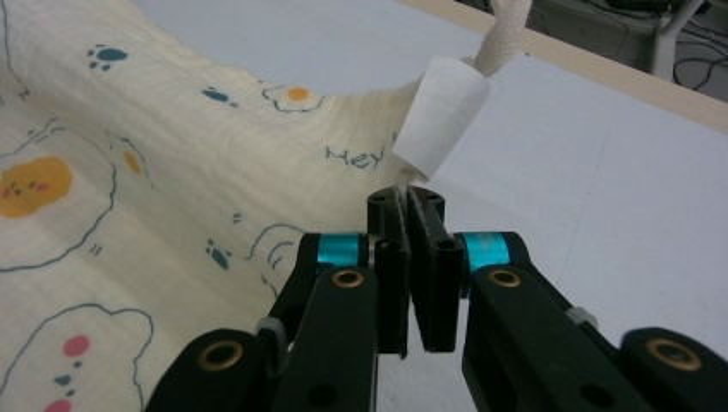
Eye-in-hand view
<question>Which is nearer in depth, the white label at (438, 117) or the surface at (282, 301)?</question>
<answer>the surface at (282, 301)</answer>
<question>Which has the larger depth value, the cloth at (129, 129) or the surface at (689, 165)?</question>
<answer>the surface at (689, 165)</answer>
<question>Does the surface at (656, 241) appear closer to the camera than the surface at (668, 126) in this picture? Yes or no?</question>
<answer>yes</answer>
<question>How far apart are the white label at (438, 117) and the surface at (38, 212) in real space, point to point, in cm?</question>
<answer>approximately 18.9 cm</answer>
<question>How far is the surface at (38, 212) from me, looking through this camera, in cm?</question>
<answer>approximately 17.4 cm</answer>
